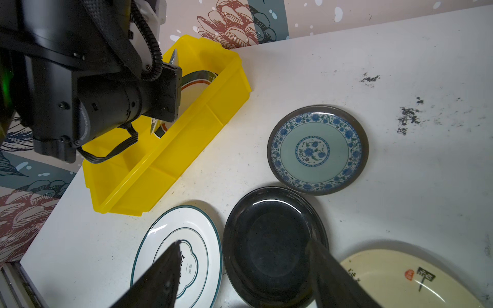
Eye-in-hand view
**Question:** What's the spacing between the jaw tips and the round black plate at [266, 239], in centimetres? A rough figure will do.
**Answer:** 18

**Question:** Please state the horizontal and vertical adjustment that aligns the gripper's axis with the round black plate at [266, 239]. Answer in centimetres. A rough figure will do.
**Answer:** right 3; down 14

